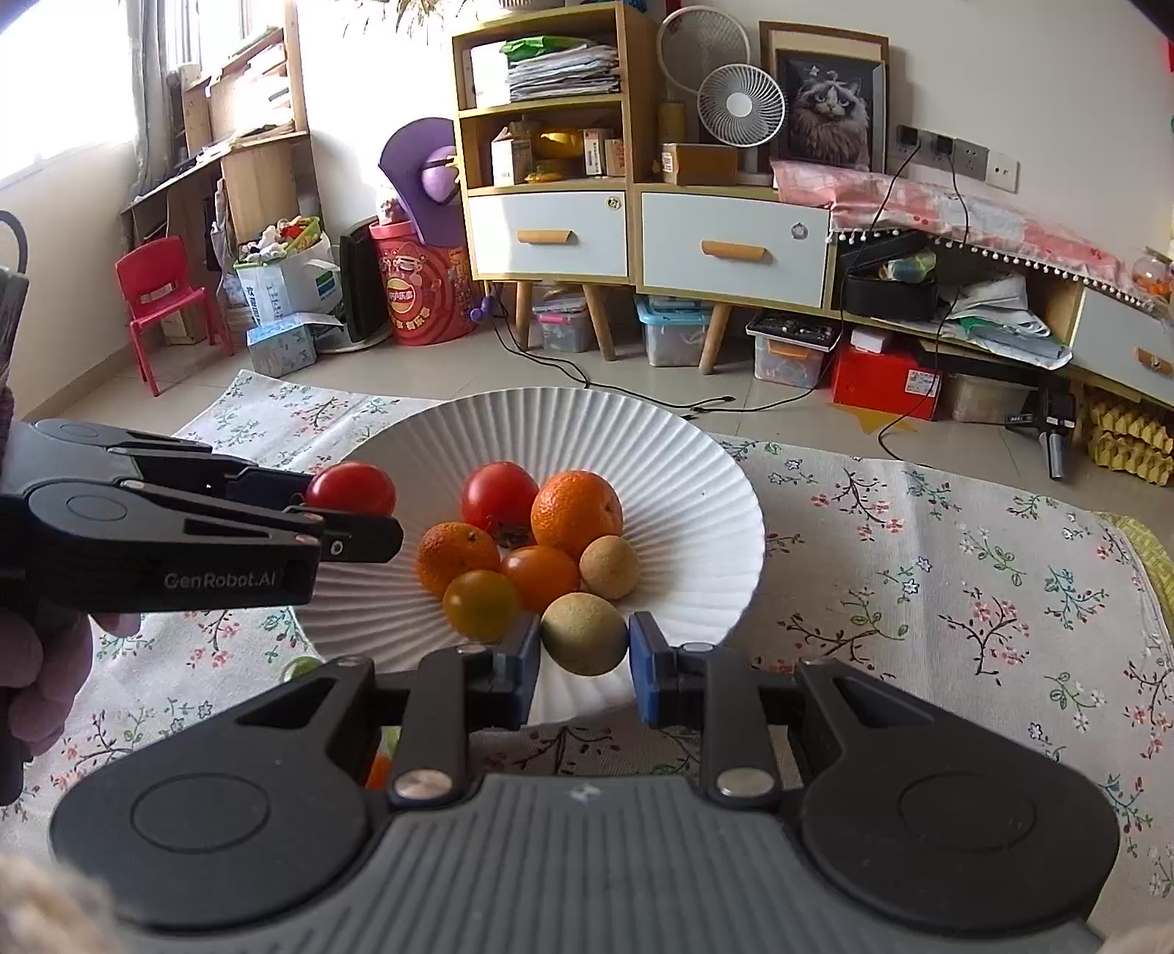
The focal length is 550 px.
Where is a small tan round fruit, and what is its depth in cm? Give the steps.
Location: (585, 630)
Endpoints: (556, 662), (612, 606)
Apparent size = sqrt((612 - 556)^2 + (662 - 606)^2) = 79 px
True size ≈ 2.0 cm
Distance = focal length * true size / apparent size = 550 * 2.0 / 79 = 13.9 cm
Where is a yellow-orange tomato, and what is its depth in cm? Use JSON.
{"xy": [544, 574], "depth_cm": 21.6}
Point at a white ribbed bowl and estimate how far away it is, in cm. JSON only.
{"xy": [690, 505], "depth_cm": 25.0}
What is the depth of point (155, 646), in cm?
22.3
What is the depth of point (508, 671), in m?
0.101
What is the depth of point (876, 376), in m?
0.952
